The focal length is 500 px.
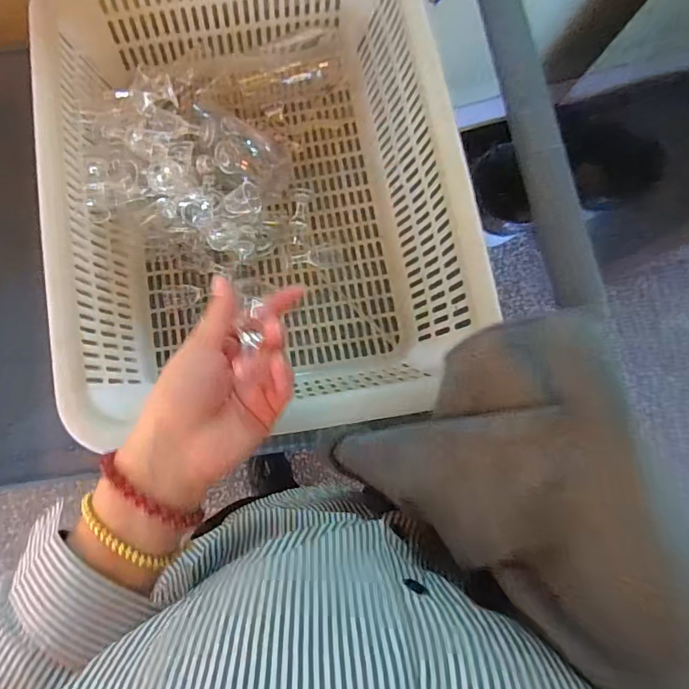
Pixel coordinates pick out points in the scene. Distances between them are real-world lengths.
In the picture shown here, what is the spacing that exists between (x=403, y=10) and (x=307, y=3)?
121 millimetres

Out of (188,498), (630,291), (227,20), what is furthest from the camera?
(630,291)

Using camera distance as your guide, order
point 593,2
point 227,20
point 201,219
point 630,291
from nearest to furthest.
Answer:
point 201,219
point 227,20
point 593,2
point 630,291

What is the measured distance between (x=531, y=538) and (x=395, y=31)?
1.470 feet

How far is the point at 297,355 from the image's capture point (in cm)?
50.3

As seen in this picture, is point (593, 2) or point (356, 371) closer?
point (356, 371)

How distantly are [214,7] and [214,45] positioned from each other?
0.134 feet

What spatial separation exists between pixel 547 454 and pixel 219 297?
0.192 meters

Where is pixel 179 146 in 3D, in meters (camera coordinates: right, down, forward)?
(-0.157, -0.187, 0.443)

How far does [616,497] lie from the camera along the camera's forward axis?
8.76 inches

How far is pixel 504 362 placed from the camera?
27.3 cm

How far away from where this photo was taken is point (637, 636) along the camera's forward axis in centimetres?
21.9

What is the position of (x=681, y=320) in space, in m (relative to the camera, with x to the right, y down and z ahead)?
(0.864, -0.074, 1.461)

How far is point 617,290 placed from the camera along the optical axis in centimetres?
140.8

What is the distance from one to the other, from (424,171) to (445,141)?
0.138 ft

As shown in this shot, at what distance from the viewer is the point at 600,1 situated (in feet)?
3.364

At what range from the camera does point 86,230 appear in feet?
1.376

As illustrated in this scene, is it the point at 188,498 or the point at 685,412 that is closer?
the point at 188,498

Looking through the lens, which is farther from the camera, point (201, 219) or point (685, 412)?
point (685, 412)

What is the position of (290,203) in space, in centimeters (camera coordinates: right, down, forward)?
(-6.2, -15.4, 52.7)

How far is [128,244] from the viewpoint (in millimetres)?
476

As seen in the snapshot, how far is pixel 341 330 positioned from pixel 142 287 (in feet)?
0.685

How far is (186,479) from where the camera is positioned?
266 mm
